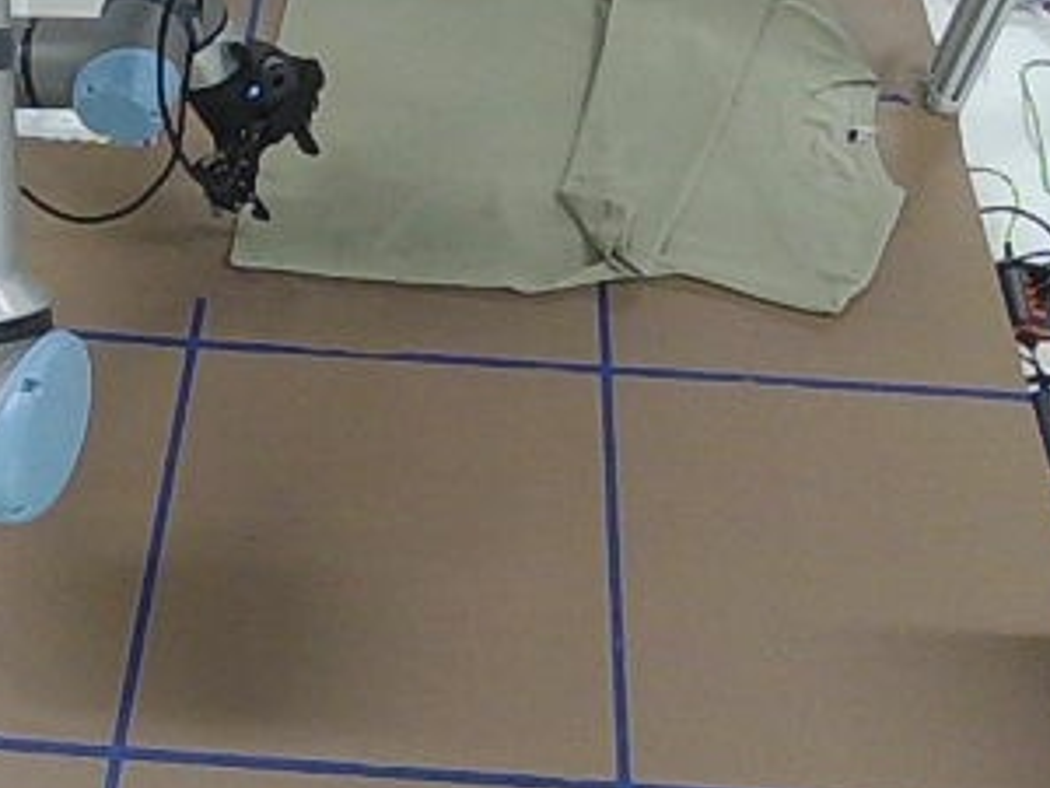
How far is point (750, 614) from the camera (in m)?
1.089
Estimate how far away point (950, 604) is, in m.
1.097
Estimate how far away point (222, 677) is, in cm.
105.6
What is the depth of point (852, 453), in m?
1.186
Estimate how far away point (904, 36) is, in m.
1.510
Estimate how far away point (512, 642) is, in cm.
107.6
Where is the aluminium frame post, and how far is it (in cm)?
(946, 68), 138.3 cm
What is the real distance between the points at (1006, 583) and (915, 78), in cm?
61.9
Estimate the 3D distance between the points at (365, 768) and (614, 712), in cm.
20.5
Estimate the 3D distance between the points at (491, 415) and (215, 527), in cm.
27.6
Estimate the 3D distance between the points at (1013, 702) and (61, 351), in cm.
80.9
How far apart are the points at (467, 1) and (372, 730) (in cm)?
90.8
